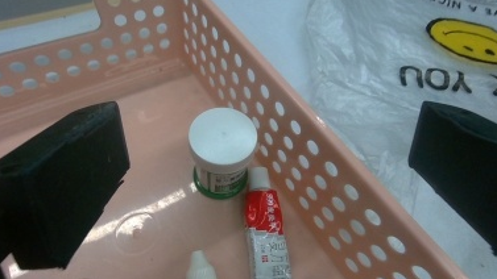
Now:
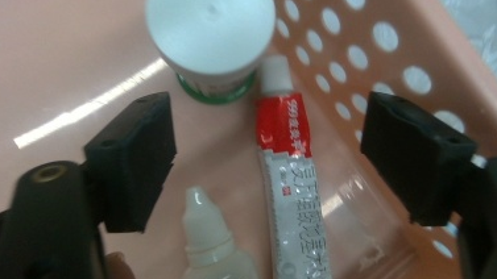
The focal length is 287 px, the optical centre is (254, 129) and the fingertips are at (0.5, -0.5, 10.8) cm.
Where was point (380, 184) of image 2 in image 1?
[337, 261]
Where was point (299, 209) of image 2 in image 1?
[274, 275]
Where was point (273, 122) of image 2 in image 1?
[256, 208]
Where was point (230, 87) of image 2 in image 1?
[229, 182]
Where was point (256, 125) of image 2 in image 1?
[245, 213]
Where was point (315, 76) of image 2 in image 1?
[285, 180]
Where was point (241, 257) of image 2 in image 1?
out of view
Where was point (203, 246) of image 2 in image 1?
out of view
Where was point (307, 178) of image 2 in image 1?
[280, 250]
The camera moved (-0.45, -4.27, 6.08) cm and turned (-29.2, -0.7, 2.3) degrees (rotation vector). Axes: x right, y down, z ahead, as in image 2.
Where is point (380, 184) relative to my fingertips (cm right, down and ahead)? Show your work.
Same point in image 1: (337, 261)
Lens distortion: small
Corrected for the turn = (337, 261) rotated by (29.2, 0.7, -2.3) degrees = (335, 103)
Parallax in y = 103 - 184 = -81 px
Pixels from centre = 103 - 129 = -26 px
Depth = (focal length * move down - pixels from centre * move ahead) / parallax = (287 * (-4.27) - (-26) * 6.08) / (-81) = (-1225.49 - (-158.08)) / (-81) = -1067.41 / (-81) = 13.2 cm
Right of the camera = (x - centre x) * depth / focal length = (380 - 254) * 13.2 / 287 = 5.8 cm
Down from the camera = (y - centre y) * depth / focal length = (184 - 129) * 13.2 / 287 = 2.5 cm
Offset = (right, down, depth) - fingertips = (5.8, 2.5, 13.2) - (0.5, -0.5, 10.8) = (5.3, 3.0, 2.4) cm
Is that point where the fingertips would close? no
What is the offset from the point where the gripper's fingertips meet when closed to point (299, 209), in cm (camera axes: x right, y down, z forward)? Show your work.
Same point in image 1: (274, 275)
Lens distortion: small
Corrected for the turn = (274, 275) rotated by (29.2, 0.7, -2.3) degrees = (278, 117)
Parallax in y = 117 - 209 = -92 px
Pixels from centre = 117 - 129 = -12 px
Depth = (focal length * move down - pixels from centre * move ahead) / parallax = (287 * (-4.27) - (-12) * 6.08) / (-92) = (-1225.49 - (-72.96)) / (-92) = -1152.53 / (-92) = 12.5 cm
Right of the camera = (x - centre x) * depth / focal length = (299 - 254) * 12.5 / 287 = 2.0 cm
Down from the camera = (y - centre y) * depth / focal length = (209 - 129) * 12.5 / 287 = 3.5 cm
Offset = (right, down, depth) - fingertips = (2.0, 3.5, 12.5) - (0.5, -0.5, 10.8) = (1.5, 4.0, 1.7) cm
Is that point where the fingertips would close? no
